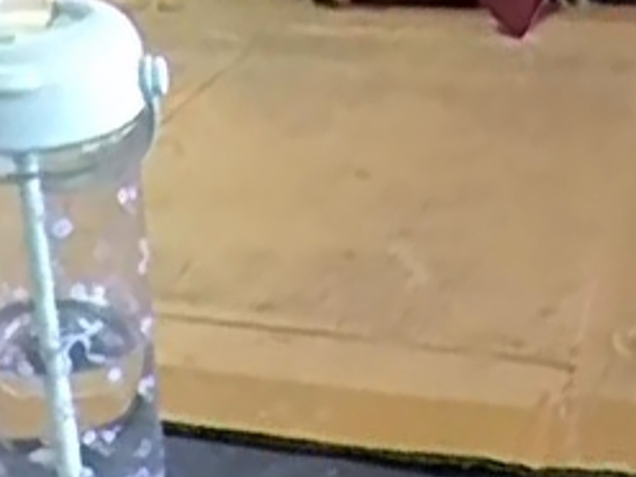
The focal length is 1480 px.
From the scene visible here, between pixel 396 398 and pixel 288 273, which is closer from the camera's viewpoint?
pixel 396 398

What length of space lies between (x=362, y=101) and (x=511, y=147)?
0.436ft

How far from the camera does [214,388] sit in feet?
2.380

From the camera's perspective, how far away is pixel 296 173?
975 mm

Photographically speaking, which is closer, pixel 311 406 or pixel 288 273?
pixel 311 406

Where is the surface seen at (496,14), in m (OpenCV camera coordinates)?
(0.152, -0.191, 1.266)

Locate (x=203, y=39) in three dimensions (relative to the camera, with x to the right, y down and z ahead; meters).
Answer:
(-0.094, -0.164, 1.227)

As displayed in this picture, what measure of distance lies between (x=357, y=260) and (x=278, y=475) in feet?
0.696

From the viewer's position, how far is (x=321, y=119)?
105.6 centimetres

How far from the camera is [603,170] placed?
917mm

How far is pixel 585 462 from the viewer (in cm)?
63.5

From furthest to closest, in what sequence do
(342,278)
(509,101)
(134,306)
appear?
1. (509,101)
2. (342,278)
3. (134,306)

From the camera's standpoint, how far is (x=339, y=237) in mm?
851

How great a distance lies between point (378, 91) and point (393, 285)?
0.323m

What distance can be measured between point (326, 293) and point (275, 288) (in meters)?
0.029

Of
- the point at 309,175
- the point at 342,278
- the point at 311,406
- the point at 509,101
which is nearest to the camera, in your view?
the point at 311,406

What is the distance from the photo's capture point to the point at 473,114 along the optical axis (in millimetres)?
1047

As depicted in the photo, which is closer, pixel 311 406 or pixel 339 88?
pixel 311 406

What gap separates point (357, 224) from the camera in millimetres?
865

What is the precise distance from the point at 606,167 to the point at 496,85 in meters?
0.198

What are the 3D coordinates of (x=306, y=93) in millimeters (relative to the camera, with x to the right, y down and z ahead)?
(-8, -107, 1093)

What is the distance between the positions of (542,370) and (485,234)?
0.509 ft

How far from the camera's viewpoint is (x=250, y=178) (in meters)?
0.964
